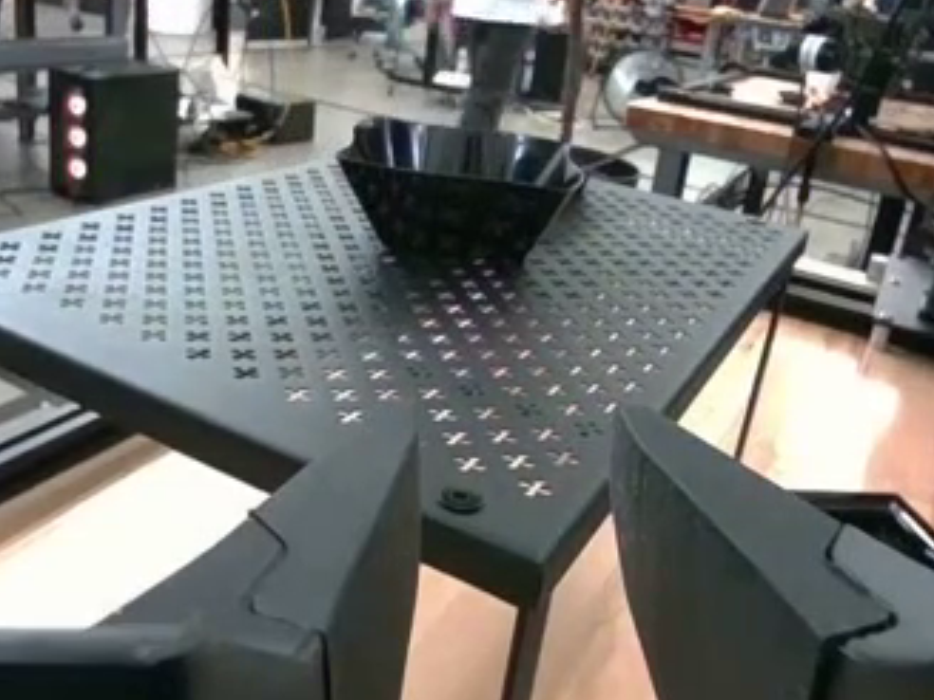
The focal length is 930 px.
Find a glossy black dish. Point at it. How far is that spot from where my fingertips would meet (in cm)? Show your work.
Where the fingertips would meet: pixel (536, 454), depth: about 11.0 cm
Glossy black dish: pixel (459, 189), depth: about 34.1 cm
Ahead = object depth - fingertip depth = 34.1 - 11.0 = 23.1 cm
Right of the fingertips: about -0.7 cm
Down from the fingertips: about -5.8 cm
Straight-line distance = sqrt(ahead^2 + right^2 + down^2) = sqrt(23.1^2 + (-0.7)^2 + (-5.8)^2) = 23.8 cm
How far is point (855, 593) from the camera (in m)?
0.064
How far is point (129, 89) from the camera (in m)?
3.338
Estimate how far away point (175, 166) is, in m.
3.619
